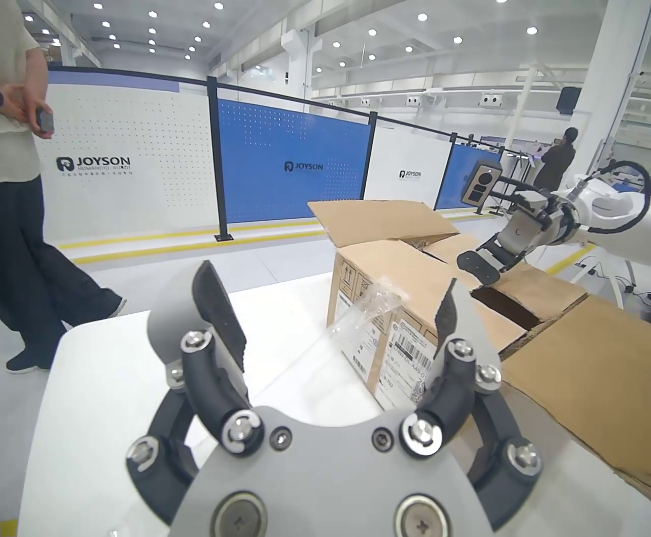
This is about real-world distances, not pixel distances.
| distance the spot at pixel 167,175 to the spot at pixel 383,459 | 217.7 cm |
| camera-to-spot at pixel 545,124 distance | 460.5 cm |
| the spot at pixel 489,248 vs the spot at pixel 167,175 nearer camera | the spot at pixel 489,248 |
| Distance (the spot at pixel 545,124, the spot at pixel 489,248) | 663.9 cm |
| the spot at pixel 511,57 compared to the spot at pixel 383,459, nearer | the spot at pixel 383,459 |
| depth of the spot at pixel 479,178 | 34.9 cm |
